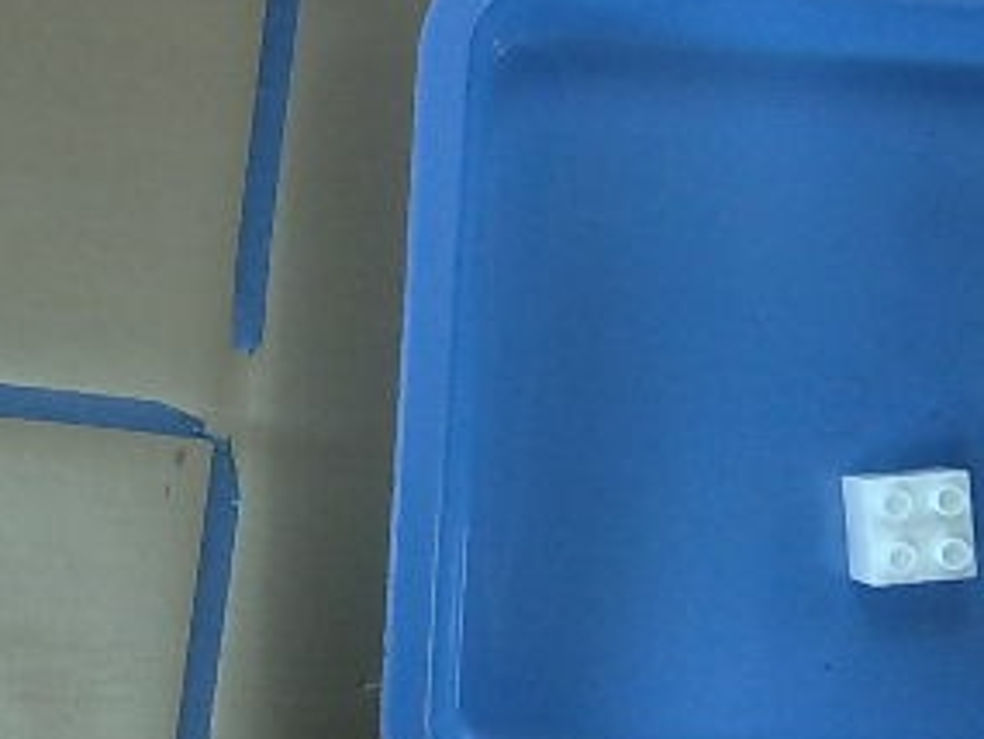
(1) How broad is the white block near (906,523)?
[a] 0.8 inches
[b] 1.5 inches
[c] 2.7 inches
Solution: b
